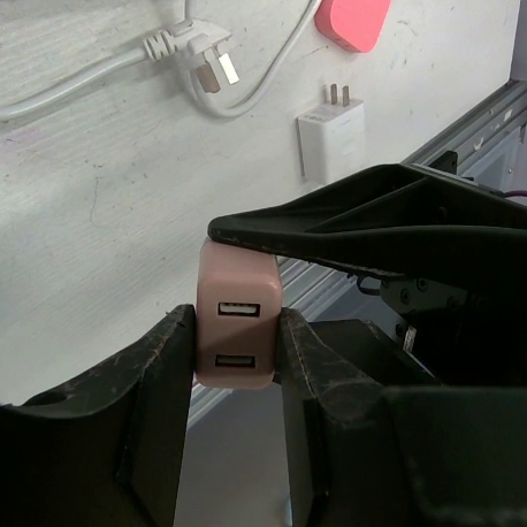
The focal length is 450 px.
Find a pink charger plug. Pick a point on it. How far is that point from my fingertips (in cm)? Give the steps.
Where the fingertips would meet: at (237, 317), depth: about 14.9 cm
Pink charger plug: at (241, 290), depth: about 13.4 cm
Ahead = object depth - fingertip depth = 13.4 - 14.9 = -1.5 cm
Right of the fingertips: about 0.2 cm
Down from the fingertips: about -1.0 cm
Distance = sqrt(ahead^2 + right^2 + down^2) = sqrt((-1.5)^2 + 0.2^2 + (-1.0)^2) = 1.8 cm
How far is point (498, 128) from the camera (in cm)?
62.6
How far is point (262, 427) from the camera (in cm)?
53.1
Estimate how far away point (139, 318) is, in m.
0.347
